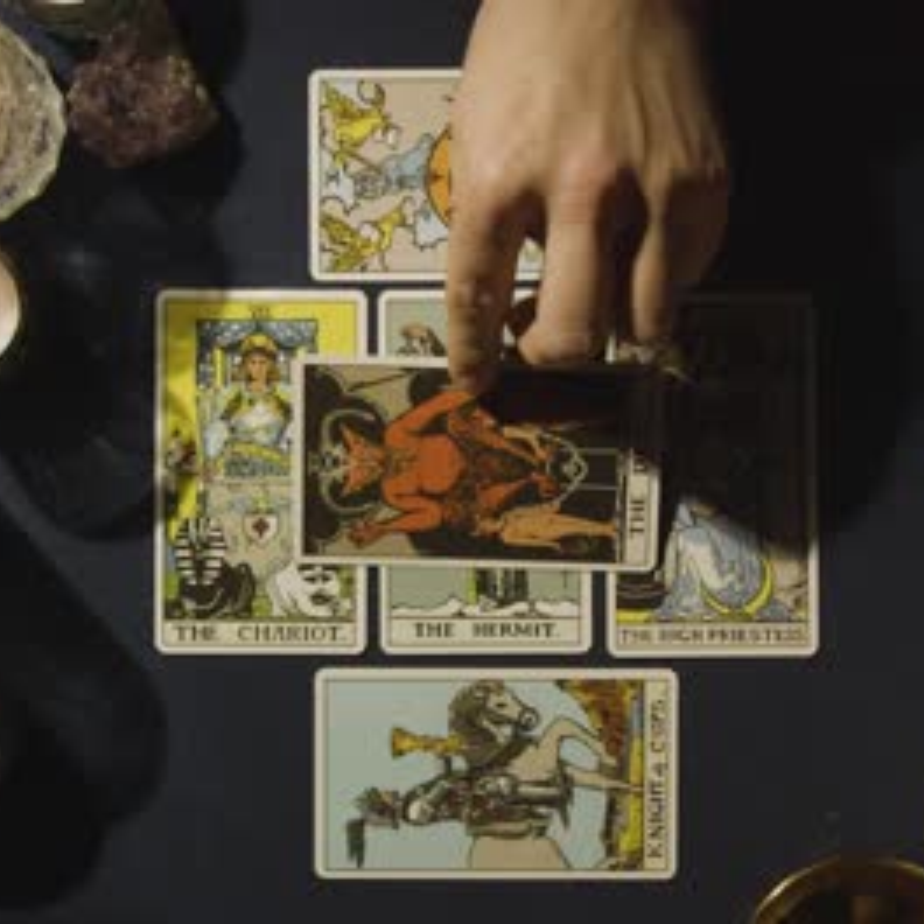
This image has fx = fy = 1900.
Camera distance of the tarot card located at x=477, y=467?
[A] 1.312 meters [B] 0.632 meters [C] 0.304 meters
[B]
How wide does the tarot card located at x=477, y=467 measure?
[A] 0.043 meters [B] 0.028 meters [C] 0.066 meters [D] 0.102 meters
[C]
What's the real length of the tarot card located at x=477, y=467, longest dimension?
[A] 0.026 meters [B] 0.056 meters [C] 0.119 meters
[C]
